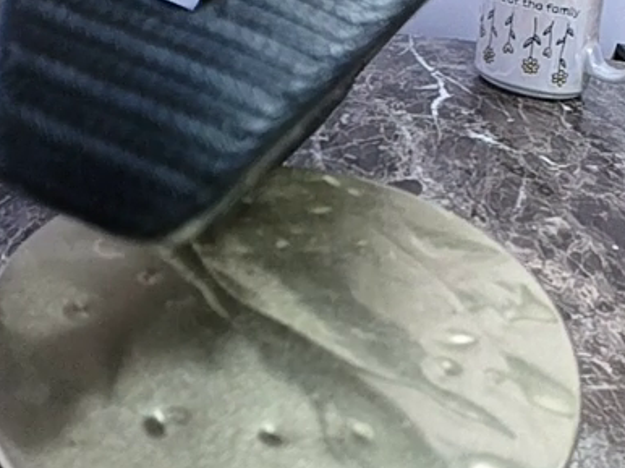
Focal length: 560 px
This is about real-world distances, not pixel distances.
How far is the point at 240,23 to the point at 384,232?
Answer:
5.8 centimetres
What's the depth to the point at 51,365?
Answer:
6.0 centimetres
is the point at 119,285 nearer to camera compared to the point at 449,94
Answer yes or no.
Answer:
yes
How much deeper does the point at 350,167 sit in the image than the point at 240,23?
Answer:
22.3 centimetres
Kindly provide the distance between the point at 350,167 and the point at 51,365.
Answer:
20.8 centimetres
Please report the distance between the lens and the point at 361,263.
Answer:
8.2 centimetres
